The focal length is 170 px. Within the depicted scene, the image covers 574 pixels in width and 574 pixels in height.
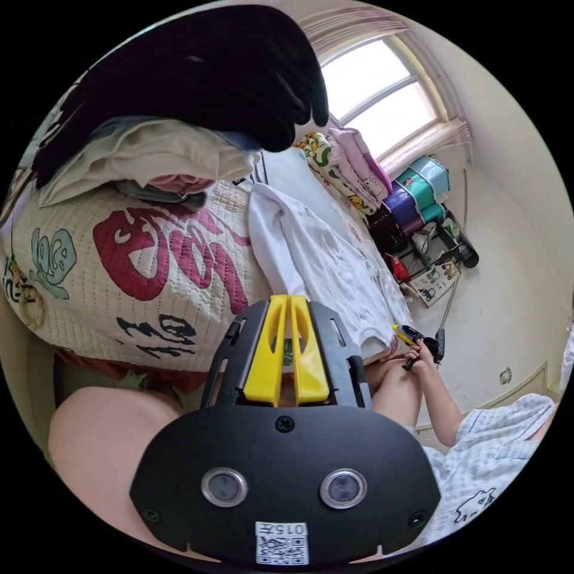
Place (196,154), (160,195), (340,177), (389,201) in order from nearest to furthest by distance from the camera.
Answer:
(196,154) → (160,195) → (340,177) → (389,201)

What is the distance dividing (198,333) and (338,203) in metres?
1.240

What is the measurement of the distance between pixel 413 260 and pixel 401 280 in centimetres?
55.7

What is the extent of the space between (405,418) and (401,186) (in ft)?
7.821

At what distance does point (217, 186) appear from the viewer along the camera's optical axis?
27.7cm

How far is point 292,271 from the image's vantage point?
0.274 metres

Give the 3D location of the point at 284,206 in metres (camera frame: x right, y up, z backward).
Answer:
(-0.006, 0.172, -0.311)

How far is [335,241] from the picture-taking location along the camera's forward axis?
447 millimetres

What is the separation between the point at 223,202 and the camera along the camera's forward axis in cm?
27.7

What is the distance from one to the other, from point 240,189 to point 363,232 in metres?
1.212

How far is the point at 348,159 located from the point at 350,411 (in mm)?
1633

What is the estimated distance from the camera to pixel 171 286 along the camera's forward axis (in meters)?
0.140

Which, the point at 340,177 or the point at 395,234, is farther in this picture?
the point at 395,234

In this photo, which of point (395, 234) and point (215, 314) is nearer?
point (215, 314)

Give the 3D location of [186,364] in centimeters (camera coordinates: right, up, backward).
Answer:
(-16.3, -11.6, -22.7)

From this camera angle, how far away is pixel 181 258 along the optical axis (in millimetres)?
157

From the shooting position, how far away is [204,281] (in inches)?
6.74

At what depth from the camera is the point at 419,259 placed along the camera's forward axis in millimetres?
1983

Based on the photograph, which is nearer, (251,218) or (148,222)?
(148,222)

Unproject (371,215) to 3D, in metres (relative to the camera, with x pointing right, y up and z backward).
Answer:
(1.007, 0.926, -1.757)

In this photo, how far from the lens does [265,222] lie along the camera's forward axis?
296mm

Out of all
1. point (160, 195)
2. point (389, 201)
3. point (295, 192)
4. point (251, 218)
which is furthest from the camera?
point (389, 201)

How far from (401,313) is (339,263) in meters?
0.593
